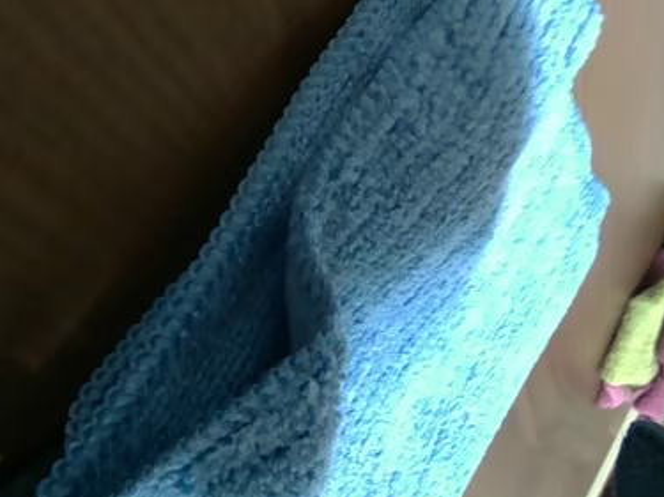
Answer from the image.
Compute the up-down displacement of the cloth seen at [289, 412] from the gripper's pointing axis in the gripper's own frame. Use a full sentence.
In the gripper's frame, the cloth seen at [289, 412] sits relative to its pointing line, up or down, at 0.3in up.
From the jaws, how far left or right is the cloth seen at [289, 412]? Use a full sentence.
Laterally, the cloth seen at [289, 412] lies away from the gripper tips by 0.3in left.
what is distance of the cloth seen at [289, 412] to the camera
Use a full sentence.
The camera is separated from the cloth seen at [289, 412] by 3.6in.
